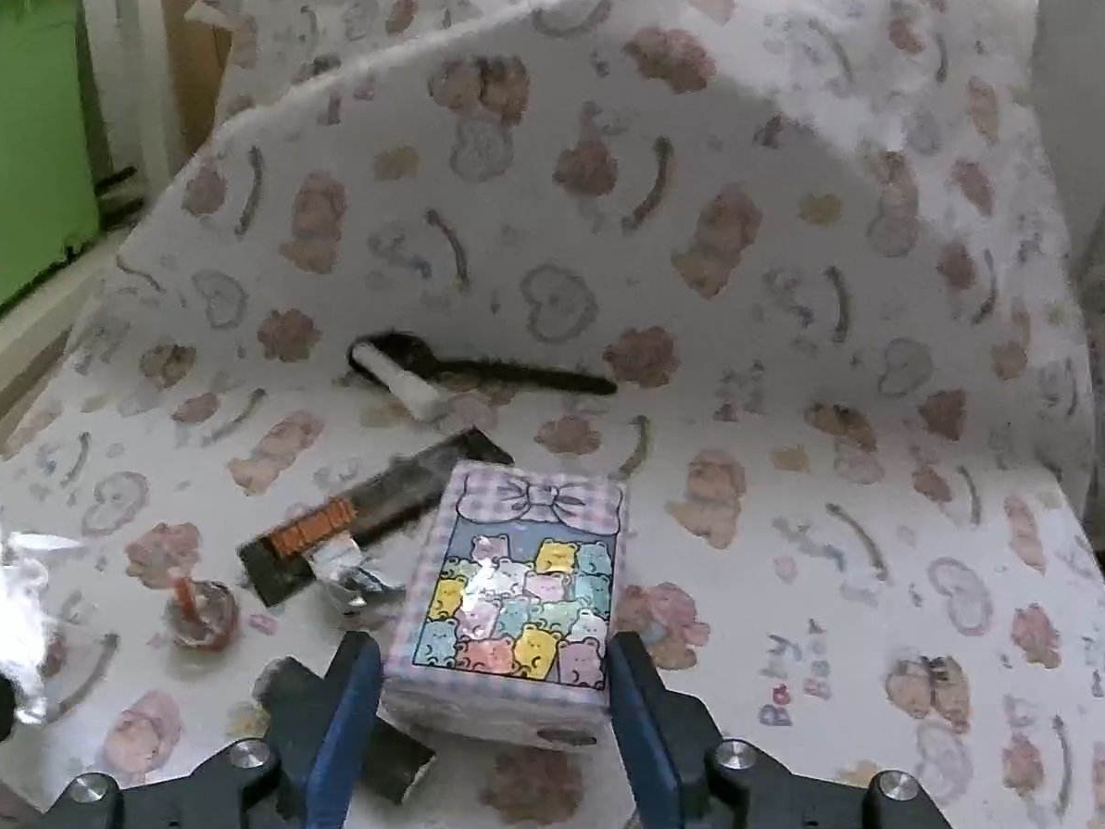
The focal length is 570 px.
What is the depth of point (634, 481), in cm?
20.4
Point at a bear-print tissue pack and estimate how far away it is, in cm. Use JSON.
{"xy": [505, 624], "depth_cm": 12.9}
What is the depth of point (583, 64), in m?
0.161
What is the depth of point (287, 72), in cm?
29.7
